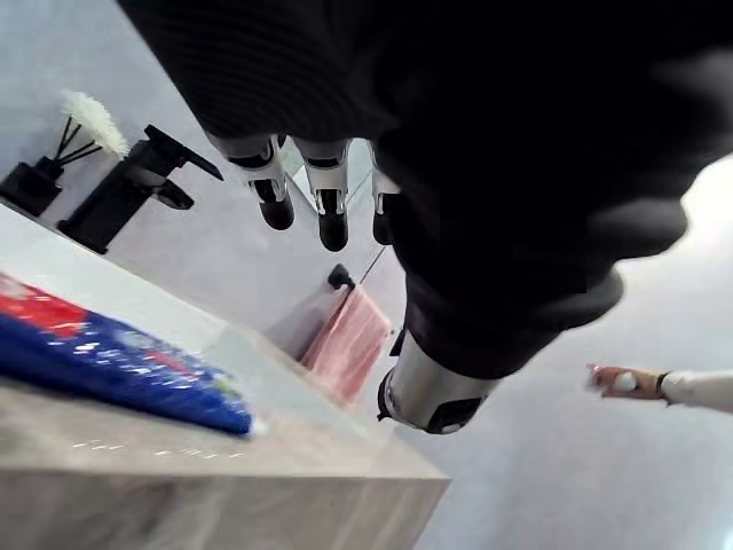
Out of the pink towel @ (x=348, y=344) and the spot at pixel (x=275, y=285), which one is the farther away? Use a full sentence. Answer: Comparing the pink towel @ (x=348, y=344) with the spot at pixel (x=275, y=285), the object at greater depth is the pink towel @ (x=348, y=344).
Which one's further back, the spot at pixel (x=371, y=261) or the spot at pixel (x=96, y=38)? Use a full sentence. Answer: For the spot at pixel (x=371, y=261) versus the spot at pixel (x=96, y=38), the deeper object is the spot at pixel (x=371, y=261).
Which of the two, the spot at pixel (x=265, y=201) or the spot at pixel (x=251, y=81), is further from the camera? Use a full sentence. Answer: Seen from the camera, of the spot at pixel (x=265, y=201) and the spot at pixel (x=251, y=81) the further one is the spot at pixel (x=265, y=201).
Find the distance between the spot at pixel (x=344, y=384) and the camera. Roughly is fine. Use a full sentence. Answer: From where the picture was taken, the spot at pixel (x=344, y=384) is about 91cm away.
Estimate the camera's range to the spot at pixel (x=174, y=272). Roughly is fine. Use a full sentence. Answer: The z-distance from the camera to the spot at pixel (x=174, y=272) is 53cm.
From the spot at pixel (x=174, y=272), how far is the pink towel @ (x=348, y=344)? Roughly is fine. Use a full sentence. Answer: distance from the spot at pixel (x=174, y=272) to the pink towel @ (x=348, y=344) is roughly 45cm
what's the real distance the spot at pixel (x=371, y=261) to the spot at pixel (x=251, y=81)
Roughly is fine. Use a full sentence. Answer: As the crow flies, the spot at pixel (x=371, y=261) to the spot at pixel (x=251, y=81) is 88cm.
